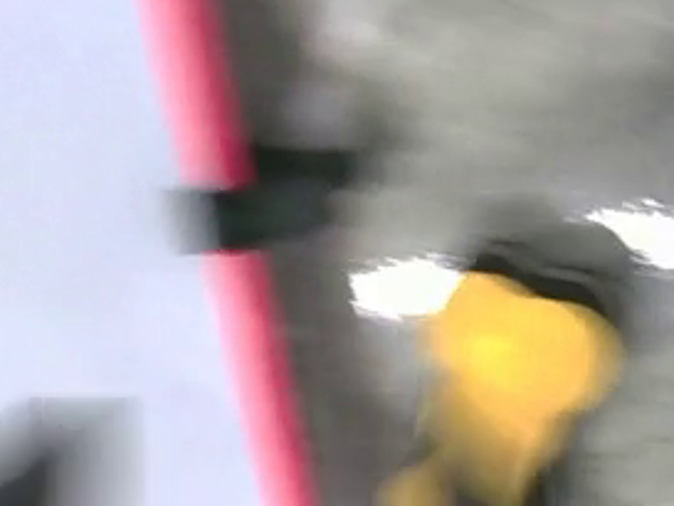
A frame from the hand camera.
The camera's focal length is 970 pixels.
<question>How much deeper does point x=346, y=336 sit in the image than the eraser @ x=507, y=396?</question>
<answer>0.037 meters</answer>
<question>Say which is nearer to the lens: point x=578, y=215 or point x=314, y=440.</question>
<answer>Point x=578, y=215</answer>
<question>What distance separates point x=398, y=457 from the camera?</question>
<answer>0.240 meters</answer>
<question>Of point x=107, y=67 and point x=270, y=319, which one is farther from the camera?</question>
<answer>Point x=270, y=319</answer>
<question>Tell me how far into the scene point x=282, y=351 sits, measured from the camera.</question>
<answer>0.241 meters</answer>
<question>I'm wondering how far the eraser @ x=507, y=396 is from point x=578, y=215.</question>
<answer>0.038 meters</answer>
